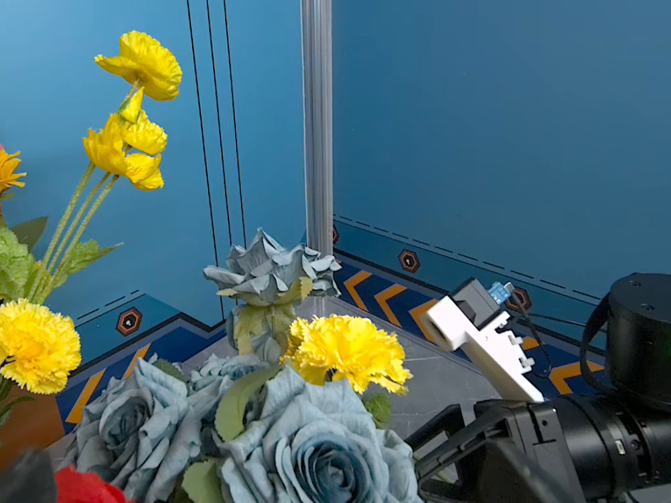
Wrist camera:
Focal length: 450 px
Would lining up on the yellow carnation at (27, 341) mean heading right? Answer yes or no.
No.
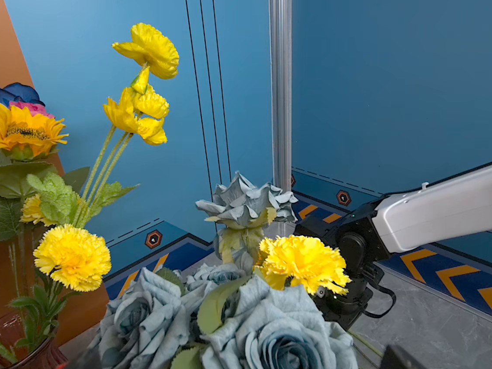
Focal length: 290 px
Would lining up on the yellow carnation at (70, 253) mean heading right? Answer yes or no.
No.
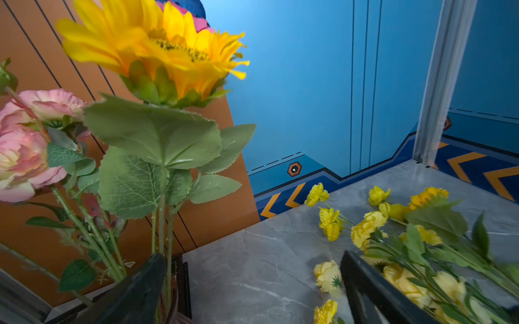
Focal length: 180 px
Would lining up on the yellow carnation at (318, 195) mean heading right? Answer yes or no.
Yes.
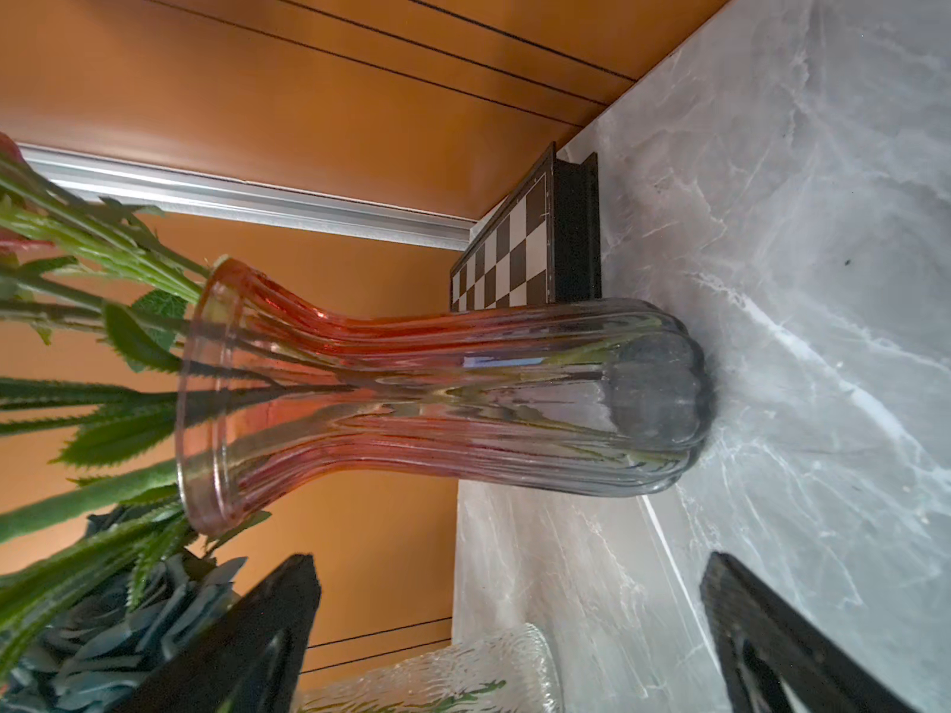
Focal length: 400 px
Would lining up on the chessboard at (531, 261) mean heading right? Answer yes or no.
Yes.
